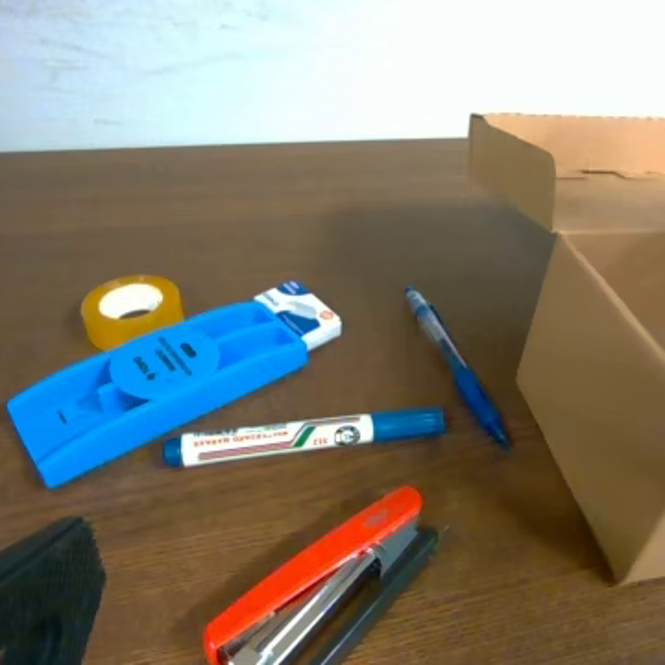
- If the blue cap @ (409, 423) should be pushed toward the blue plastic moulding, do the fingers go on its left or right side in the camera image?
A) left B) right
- B)
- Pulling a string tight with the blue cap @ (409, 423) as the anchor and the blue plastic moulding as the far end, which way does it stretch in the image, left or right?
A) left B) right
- A)
